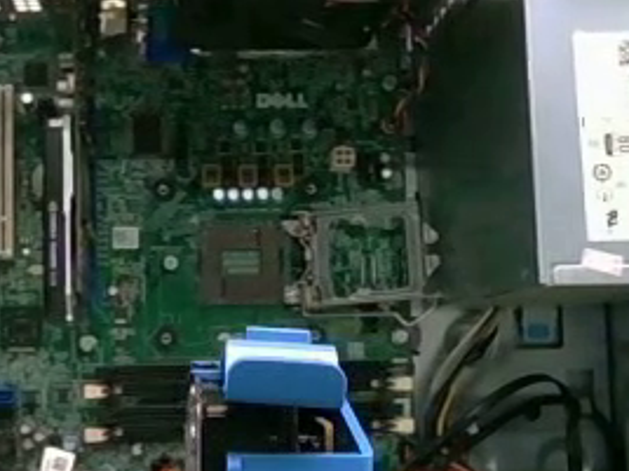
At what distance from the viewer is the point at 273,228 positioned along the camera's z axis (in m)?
0.470

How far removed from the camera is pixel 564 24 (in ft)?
1.180

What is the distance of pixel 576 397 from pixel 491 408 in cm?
4.2

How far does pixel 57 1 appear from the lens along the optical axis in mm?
441

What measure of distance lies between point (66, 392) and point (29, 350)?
0.091 feet

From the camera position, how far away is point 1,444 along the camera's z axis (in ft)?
1.380

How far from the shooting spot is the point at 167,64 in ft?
1.561

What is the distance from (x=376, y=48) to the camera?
49.5 cm

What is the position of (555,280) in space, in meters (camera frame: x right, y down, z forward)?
(0.085, 0.016, 0.344)

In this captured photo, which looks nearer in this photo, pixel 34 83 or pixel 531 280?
pixel 531 280

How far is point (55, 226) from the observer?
0.385 meters

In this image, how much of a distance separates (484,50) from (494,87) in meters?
0.021

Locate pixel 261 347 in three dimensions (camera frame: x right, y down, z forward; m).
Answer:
(-0.008, 0.017, 0.137)

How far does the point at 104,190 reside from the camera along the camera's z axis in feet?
1.510

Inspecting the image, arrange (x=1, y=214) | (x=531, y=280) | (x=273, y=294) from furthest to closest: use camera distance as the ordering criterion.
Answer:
(x=273, y=294), (x=1, y=214), (x=531, y=280)

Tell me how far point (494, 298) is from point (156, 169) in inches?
7.05

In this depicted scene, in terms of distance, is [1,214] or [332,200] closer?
[1,214]
